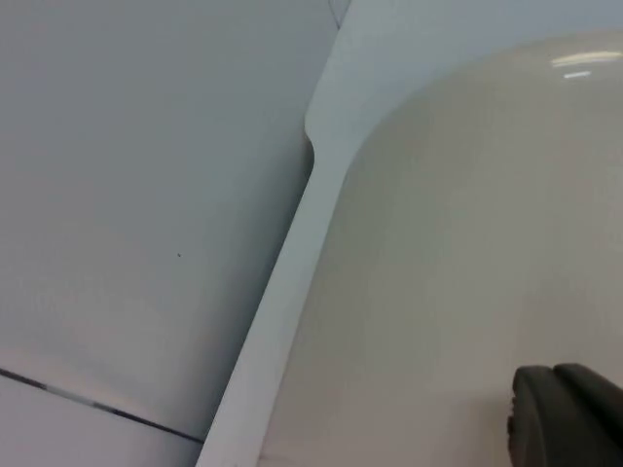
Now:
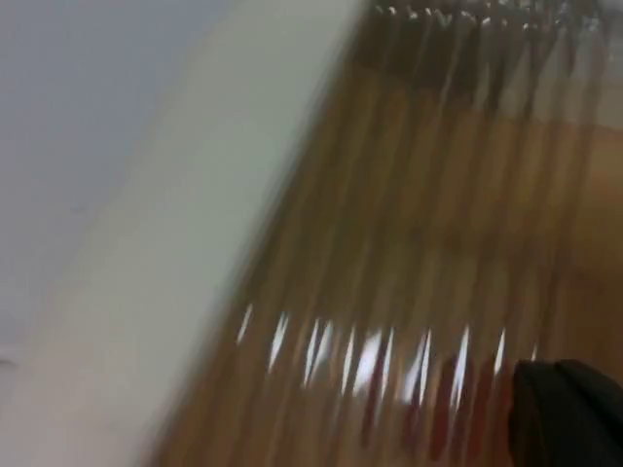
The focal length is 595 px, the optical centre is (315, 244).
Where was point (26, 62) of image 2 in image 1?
[174, 144]
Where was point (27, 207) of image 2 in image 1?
[162, 280]
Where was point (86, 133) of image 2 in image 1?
[210, 207]
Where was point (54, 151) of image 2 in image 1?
[186, 225]
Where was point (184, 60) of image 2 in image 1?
[285, 135]
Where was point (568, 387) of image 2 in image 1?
on the gripper
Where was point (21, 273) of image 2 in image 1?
[152, 344]
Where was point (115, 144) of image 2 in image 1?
[230, 216]
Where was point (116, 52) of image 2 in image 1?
[238, 130]
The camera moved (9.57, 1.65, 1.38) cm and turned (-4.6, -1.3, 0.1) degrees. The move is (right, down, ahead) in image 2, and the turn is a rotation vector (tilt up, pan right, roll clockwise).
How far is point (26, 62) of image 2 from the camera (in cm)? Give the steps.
Same point in image 1: (174, 144)
Lens distortion: small
Corrected for the turn = (174, 144) rotated by (4.6, 1.3, -0.1) degrees = (186, 95)
Disparity in x = 186 - 26 = 160 px
Pixels from centre = 186 - 315 = -129 px
Depth = (focal length × move right - pixels from centre × move ahead) / disparity = (595 × 9.57 - (-129) × 1.38) / 160 = (5694.15 - (-178.02)) / 160 = 5872.17 / 160 = 36.7 cm
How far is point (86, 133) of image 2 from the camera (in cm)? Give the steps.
Same point in image 1: (210, 207)
Lens distortion: small
Corrected for the turn = (210, 207) rotated by (4.6, 1.3, -0.1) degrees = (223, 159)
Disparity in x = 223 - 86 = 137 px
Pixels from centre = 223 - 315 = -92 px
Depth = (focal length × move right - pixels from centre × move ahead) / disparity = (595 × 9.57 - (-92) × 1.38) / 137 = (5694.15 - (-126.96)) / 137 = 5821.11 / 137 = 42.5 cm
